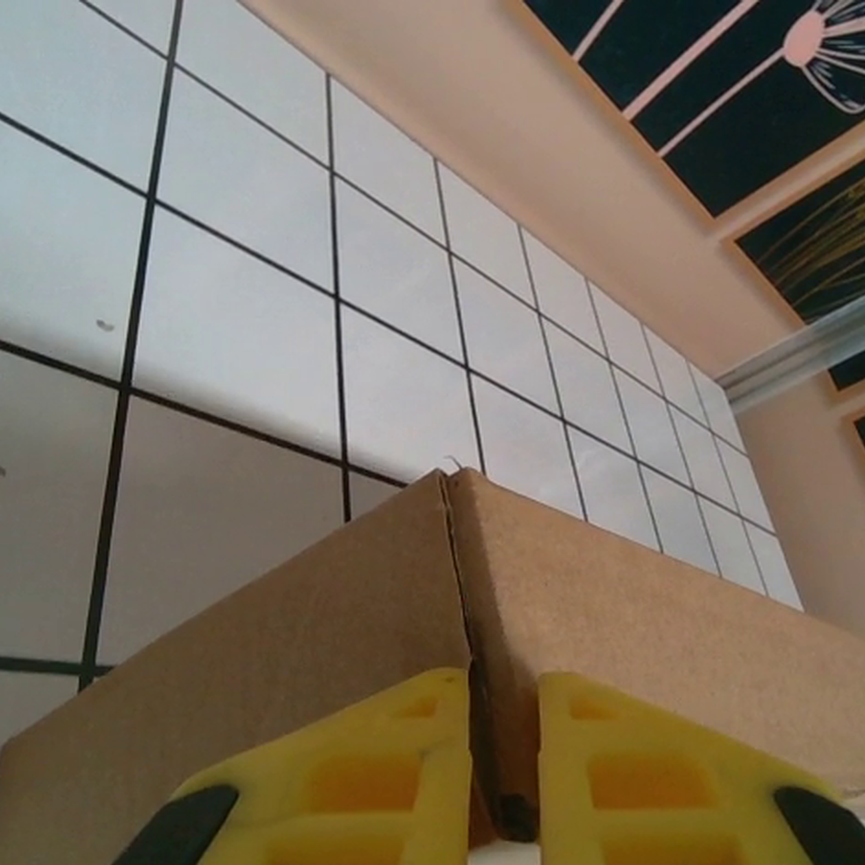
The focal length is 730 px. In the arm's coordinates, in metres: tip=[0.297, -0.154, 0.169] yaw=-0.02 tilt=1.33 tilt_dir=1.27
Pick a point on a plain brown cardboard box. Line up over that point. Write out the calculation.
Plain brown cardboard box: at (460, 570)
Spot straight below the gripper: (111, 846)
Error right in the image ~ -0.006 m (measured in the arm's xy plane; from this camera angle, the point appears right of the landing spot)
Error up in the image ~ 0.019 m
Image right, in the arm's axes = (cos(yaw), sin(yaw)) = (cos(-0.02), sin(-0.02)) = (1.000, -0.020)
Image up, in the arm's axes = (-sin(yaw), cos(yaw)) = (0.020, 1.000)
Move = error right * image right + error up * image up = -0.006 * (1.000, -0.020) + 0.019 * (0.020, 1.000) = (-0.006, 0.019) m
Goal = tip + move = (0.297, -0.154) + (-0.006, 0.019) = (0.291, -0.135) m
Length of the move = sqrt((-0.006)**2 + 0.019**2) = 0.01992 m
Lined up already (within 0.02 m)? 0.01992 < 0.02, so yes
